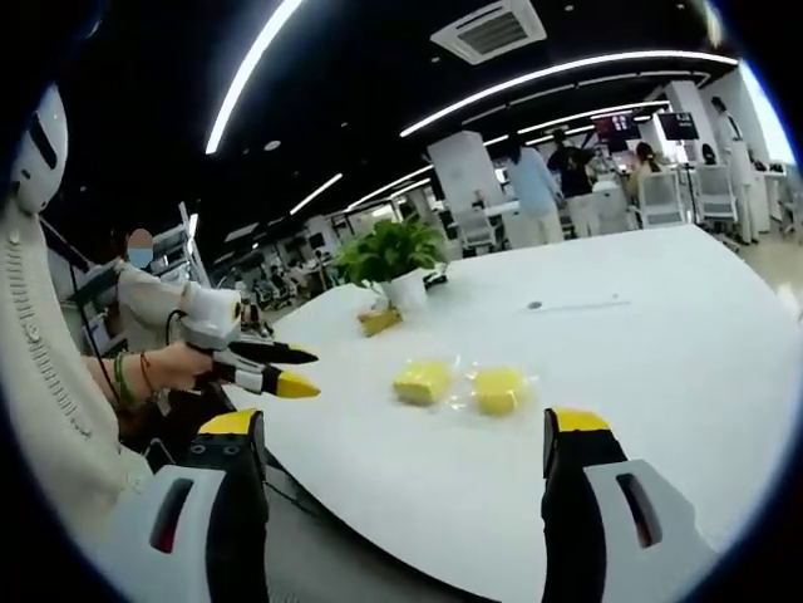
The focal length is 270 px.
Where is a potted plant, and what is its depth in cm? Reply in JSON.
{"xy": [389, 258], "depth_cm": 78.4}
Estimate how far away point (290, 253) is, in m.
5.567
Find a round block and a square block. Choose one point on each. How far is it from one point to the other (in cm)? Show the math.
Round block: at (498, 390), depth ~ 35.8 cm
Square block: at (422, 381), depth ~ 44.8 cm
Offset across the image ~ 10.9 cm
Depth offset = 44.8 - 35.8 = 9.0 cm
Distance = sqrt(offset across the image**2 + depth offset**2) = sqrt(10.9**2 + 9.0**2) = 14.1 cm
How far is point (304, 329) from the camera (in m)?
1.240
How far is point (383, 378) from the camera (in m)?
0.579
